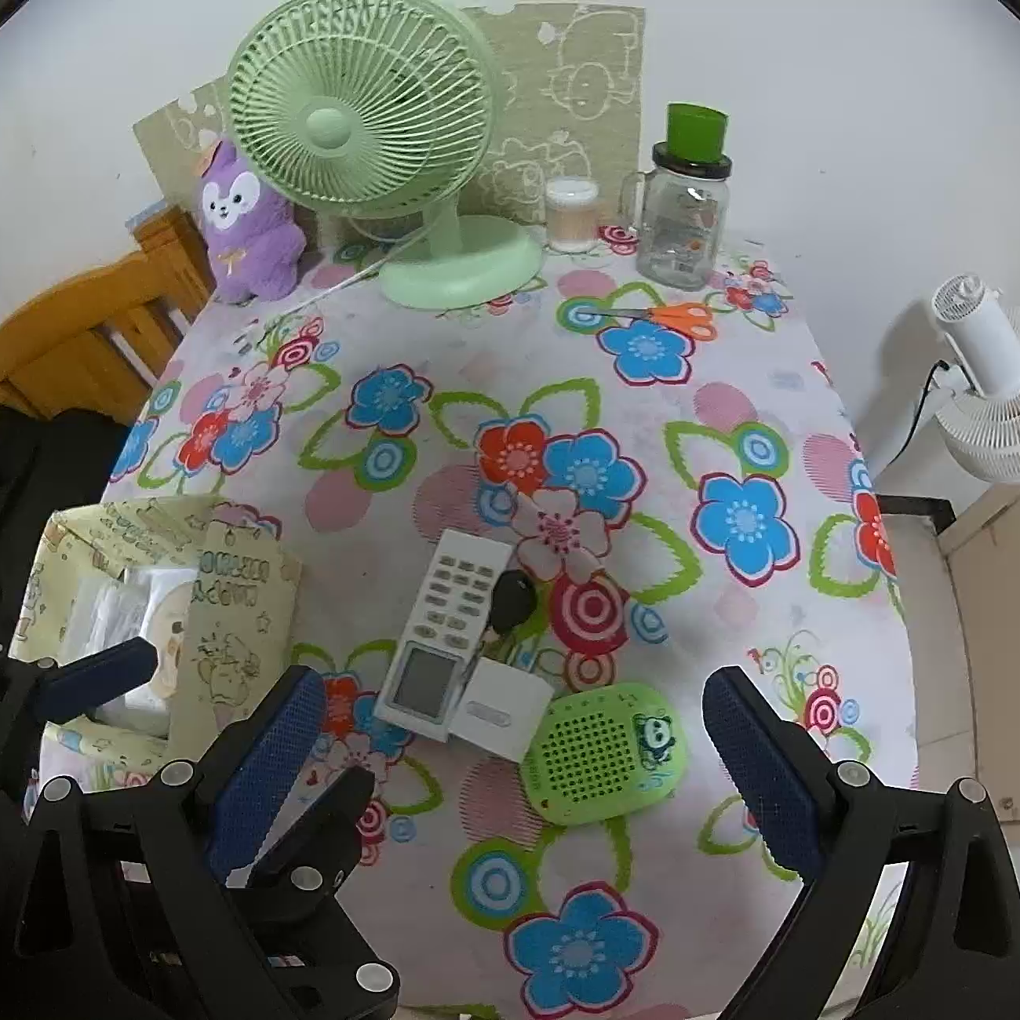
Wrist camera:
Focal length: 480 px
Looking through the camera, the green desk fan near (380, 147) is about 24.0 centimetres away.
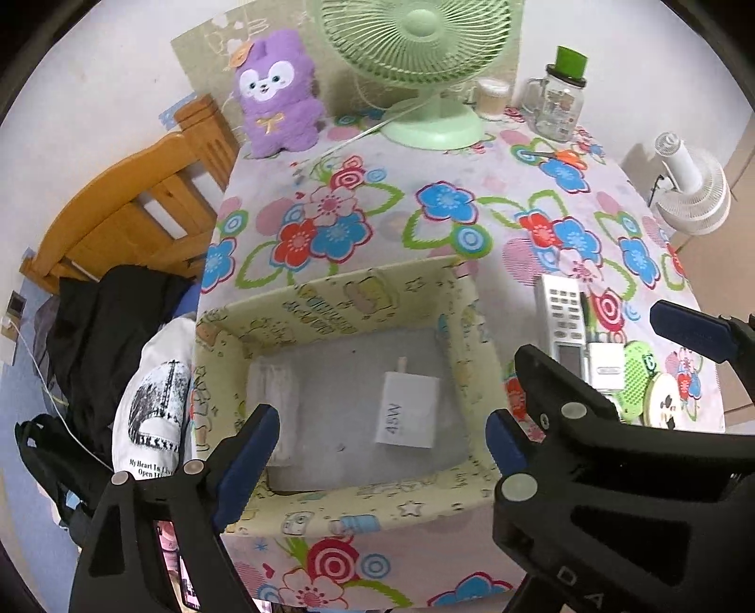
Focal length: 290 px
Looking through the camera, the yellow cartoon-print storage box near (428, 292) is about 21.0 centimetres away.
